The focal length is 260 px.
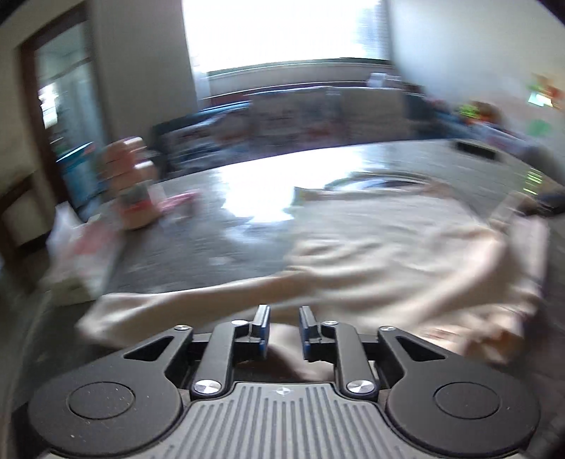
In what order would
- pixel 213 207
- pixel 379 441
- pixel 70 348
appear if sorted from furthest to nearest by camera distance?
pixel 213 207, pixel 70 348, pixel 379 441

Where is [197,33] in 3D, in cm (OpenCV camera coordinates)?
(-87.6, -217.5, 187.1)

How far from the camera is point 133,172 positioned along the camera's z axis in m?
0.358

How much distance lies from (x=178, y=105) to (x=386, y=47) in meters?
2.451

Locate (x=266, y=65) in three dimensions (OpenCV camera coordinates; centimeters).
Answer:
(-18.2, -185.5, 218.9)

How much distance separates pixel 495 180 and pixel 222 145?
1598mm

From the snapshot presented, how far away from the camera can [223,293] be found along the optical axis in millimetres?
229

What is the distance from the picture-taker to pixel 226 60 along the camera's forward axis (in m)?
2.120

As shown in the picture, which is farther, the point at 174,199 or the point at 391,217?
the point at 174,199

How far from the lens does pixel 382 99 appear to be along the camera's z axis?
1714mm

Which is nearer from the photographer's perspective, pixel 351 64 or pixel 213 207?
pixel 213 207

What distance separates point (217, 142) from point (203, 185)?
1.289m

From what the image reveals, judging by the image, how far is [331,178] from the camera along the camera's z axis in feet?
1.564

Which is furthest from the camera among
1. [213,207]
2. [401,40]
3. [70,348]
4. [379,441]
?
[401,40]

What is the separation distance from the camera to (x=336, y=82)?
2.282 metres

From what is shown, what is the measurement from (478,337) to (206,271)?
28.6 cm

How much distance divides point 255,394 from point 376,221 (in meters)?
0.323

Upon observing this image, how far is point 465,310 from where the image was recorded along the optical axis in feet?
0.631

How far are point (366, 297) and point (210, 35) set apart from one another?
289.6 cm

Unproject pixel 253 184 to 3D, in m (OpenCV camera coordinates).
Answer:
(-0.060, -0.122, 0.487)

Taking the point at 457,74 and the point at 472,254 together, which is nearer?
the point at 472,254

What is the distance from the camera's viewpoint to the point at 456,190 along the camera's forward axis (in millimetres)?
404

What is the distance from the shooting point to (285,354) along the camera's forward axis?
17.6cm
